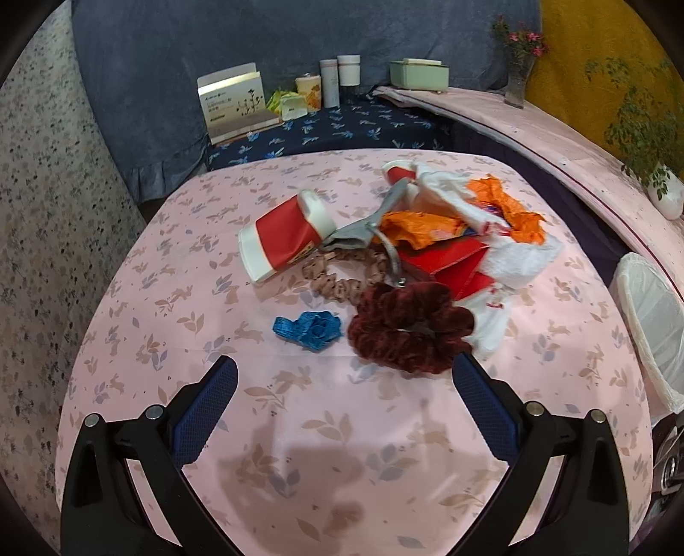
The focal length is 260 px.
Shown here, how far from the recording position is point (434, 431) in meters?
0.151

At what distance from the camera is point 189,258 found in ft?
0.937

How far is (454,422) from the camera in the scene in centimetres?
15.3

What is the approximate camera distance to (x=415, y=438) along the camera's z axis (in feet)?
0.490

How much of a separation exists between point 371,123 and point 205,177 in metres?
0.470

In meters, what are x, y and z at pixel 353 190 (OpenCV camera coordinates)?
(0.015, -0.119, 0.345)

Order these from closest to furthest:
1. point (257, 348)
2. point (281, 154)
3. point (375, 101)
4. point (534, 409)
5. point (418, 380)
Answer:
1. point (534, 409)
2. point (418, 380)
3. point (257, 348)
4. point (281, 154)
5. point (375, 101)

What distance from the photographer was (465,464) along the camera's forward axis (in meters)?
0.131

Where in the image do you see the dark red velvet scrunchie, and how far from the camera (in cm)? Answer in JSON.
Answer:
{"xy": [406, 329], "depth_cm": 18.1}

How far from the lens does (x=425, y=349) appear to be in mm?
170

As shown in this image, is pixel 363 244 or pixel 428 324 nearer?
pixel 428 324

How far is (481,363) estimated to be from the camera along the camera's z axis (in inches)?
7.06

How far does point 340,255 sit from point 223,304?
12.3cm

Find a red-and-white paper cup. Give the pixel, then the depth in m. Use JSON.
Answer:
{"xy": [287, 240], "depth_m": 0.222}

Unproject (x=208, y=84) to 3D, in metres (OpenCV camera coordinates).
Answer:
(-0.430, -0.618, 0.588)

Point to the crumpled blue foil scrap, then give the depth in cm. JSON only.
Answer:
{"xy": [310, 329], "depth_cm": 18.8}

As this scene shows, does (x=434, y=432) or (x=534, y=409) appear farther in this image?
(x=434, y=432)

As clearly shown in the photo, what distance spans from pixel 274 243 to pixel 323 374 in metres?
0.117

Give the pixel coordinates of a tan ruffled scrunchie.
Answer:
(342, 274)

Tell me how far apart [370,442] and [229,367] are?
111 mm

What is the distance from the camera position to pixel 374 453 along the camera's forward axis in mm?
146
